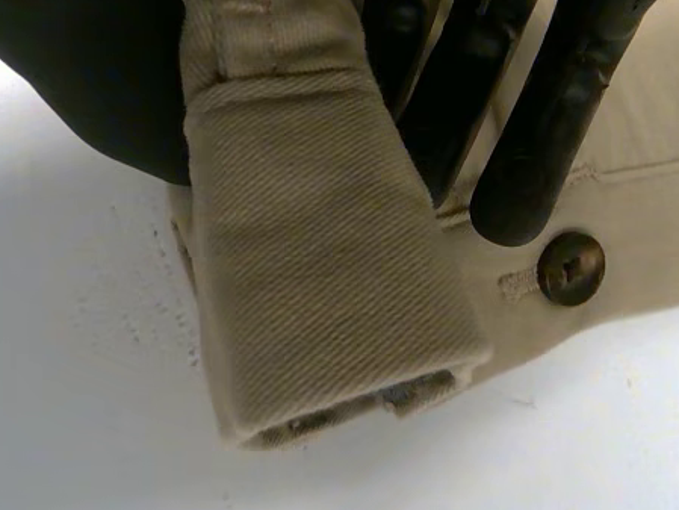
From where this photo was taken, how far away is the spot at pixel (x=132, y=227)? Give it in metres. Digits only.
0.130
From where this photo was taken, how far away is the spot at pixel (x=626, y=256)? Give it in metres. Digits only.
0.162
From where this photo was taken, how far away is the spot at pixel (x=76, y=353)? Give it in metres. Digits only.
0.123
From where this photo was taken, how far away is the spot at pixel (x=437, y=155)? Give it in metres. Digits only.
0.120
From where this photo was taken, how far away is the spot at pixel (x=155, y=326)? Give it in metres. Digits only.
0.129
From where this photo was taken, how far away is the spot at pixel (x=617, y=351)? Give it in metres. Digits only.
0.163
